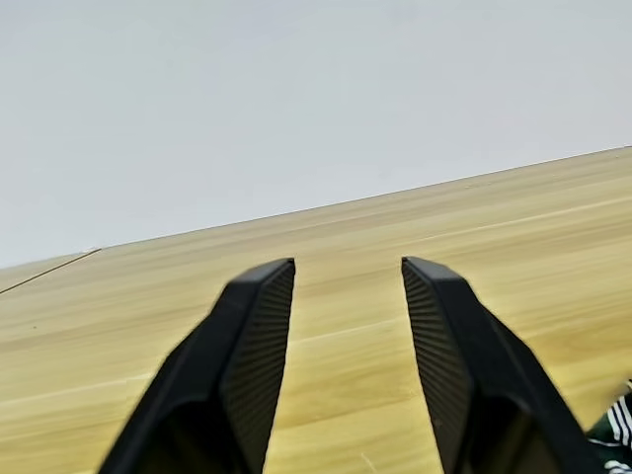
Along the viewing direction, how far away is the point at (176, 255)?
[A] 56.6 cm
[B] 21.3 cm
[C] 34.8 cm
A

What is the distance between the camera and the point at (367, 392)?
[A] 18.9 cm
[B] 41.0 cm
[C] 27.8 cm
A

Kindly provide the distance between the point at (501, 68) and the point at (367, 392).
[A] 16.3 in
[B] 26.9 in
B

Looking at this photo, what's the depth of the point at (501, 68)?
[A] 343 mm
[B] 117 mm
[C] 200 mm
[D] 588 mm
D

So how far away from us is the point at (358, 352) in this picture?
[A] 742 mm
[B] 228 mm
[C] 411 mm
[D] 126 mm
B

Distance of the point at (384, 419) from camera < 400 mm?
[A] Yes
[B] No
A

